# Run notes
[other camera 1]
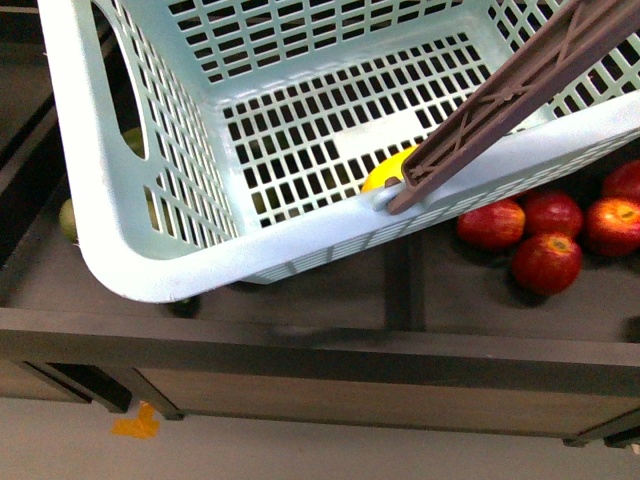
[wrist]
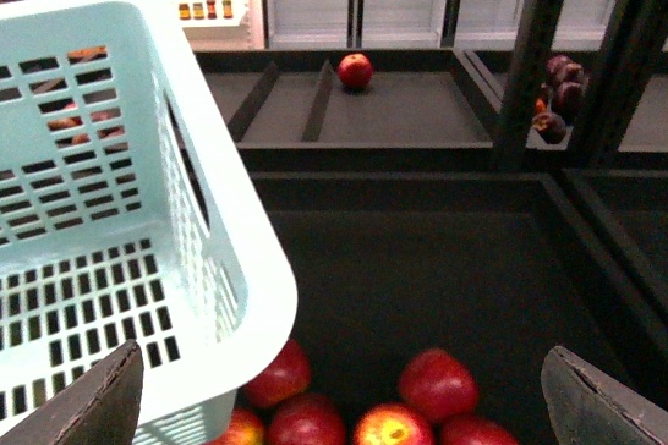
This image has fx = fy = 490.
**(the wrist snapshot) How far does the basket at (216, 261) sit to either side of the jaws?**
left: 51 millimetres

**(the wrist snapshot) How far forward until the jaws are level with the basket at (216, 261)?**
129 millimetres

